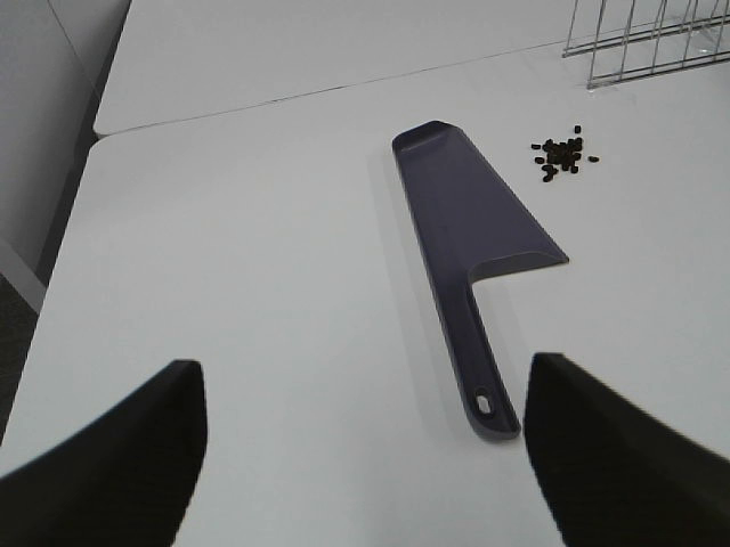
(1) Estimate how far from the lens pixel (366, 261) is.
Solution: 47.3 cm
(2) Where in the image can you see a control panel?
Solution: can't see any control panel
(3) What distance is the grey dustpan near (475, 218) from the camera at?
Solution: 48.4 cm
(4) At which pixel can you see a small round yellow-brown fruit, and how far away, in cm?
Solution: not found
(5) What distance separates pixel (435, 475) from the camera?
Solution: 35.2 cm
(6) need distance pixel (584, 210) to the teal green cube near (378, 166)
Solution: not in frame
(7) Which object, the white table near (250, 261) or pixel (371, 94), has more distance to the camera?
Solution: pixel (371, 94)
